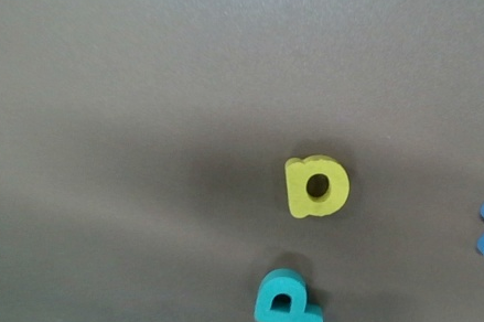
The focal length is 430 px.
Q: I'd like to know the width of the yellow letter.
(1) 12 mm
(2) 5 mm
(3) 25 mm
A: 3
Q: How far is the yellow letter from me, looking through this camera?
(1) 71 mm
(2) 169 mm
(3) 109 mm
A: 2
